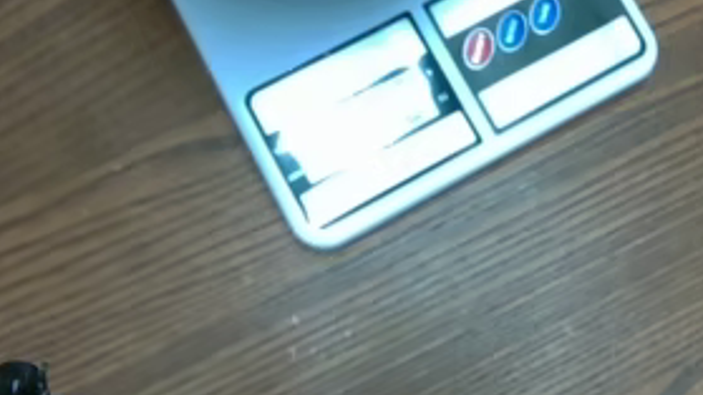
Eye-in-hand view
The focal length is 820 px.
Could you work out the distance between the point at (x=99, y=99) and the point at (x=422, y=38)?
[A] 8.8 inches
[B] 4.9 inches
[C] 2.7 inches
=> B
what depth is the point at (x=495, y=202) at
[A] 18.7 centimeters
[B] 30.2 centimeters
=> B
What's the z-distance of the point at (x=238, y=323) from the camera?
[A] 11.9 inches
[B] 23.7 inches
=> A
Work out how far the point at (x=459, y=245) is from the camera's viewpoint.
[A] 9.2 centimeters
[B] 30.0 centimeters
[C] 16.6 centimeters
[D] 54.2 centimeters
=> B
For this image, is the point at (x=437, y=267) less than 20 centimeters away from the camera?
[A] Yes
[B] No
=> B
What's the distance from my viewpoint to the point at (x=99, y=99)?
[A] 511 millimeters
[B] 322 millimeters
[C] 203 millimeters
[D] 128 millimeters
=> B
